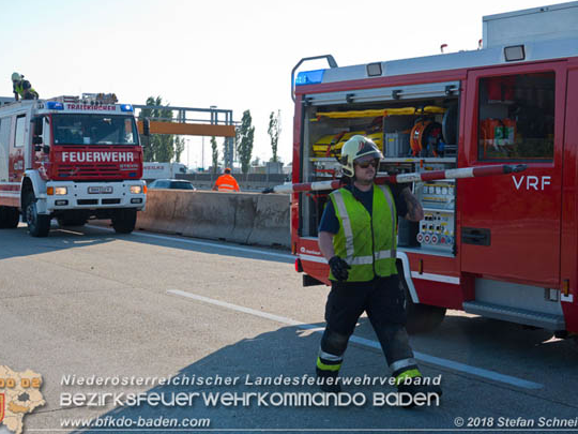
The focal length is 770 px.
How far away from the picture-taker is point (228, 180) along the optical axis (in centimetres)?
2348

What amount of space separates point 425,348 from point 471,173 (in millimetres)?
2030

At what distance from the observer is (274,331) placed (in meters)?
7.56

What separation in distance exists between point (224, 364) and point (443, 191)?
248cm

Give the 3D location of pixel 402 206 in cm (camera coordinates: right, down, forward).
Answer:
(83, -8, 563)

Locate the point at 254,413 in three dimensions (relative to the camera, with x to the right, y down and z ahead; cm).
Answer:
(-23, 131, 516)

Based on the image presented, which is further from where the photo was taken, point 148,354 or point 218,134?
point 218,134

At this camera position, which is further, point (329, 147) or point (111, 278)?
point (111, 278)

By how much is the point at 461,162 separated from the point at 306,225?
216 centimetres

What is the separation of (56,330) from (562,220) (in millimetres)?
4758

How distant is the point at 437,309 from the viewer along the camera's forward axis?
737 cm

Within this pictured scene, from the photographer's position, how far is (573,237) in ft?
19.1

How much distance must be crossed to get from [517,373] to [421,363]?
0.75 metres

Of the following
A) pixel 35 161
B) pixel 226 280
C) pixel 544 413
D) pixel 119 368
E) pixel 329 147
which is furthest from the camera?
pixel 35 161

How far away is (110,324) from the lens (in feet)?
25.7

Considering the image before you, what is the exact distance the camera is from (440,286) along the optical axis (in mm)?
6878

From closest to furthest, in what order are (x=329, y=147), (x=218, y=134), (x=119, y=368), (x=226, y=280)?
(x=119, y=368)
(x=329, y=147)
(x=226, y=280)
(x=218, y=134)

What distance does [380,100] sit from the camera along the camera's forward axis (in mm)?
7510

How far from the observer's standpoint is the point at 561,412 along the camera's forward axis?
513 centimetres

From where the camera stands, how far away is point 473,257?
657 cm

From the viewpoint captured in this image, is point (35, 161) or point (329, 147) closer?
point (329, 147)

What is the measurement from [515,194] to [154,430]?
11.0ft

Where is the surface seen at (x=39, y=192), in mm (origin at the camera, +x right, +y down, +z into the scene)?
(-5427, -535, 16784)
